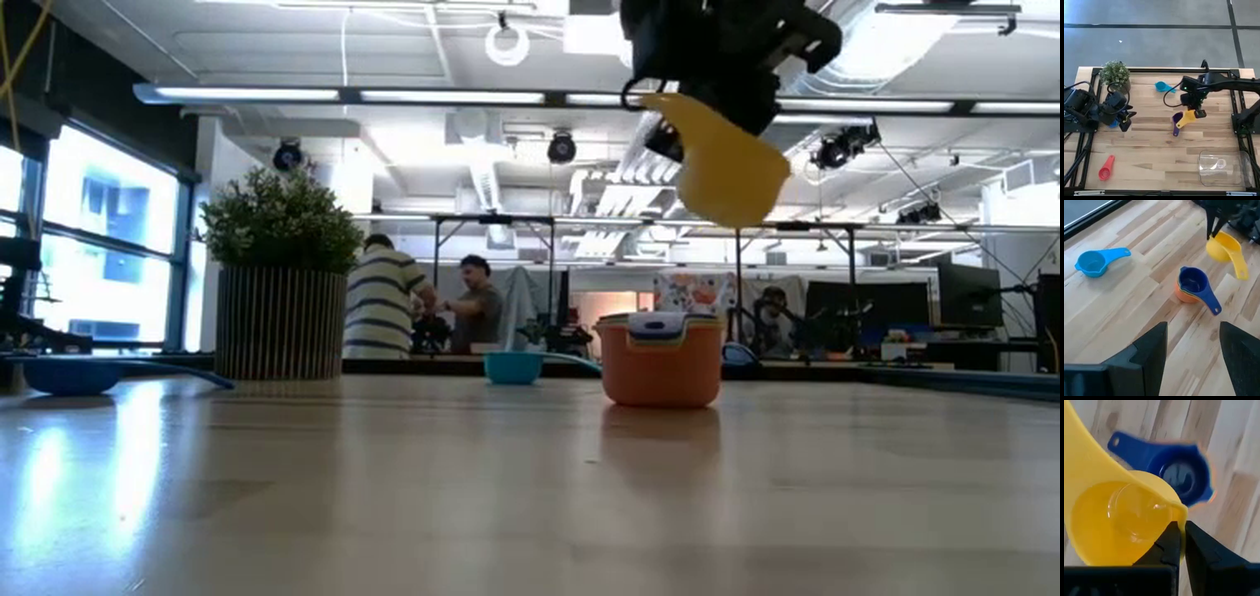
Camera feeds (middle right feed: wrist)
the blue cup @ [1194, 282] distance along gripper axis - 36.9 cm
